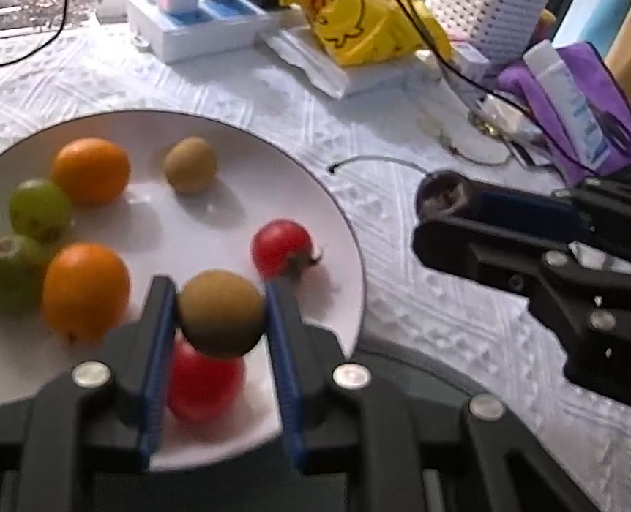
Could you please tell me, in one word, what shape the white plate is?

Round

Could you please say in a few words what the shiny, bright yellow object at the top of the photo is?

A yellow plastic bag

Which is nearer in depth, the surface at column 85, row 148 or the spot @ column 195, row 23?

surface at column 85, row 148

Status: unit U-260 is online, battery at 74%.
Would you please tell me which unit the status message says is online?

Unit U-260

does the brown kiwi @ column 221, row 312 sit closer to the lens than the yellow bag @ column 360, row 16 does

Yes

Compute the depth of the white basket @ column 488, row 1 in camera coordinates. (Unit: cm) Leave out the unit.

34.6

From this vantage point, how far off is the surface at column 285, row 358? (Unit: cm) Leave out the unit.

9.0

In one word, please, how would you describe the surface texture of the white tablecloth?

Embossed

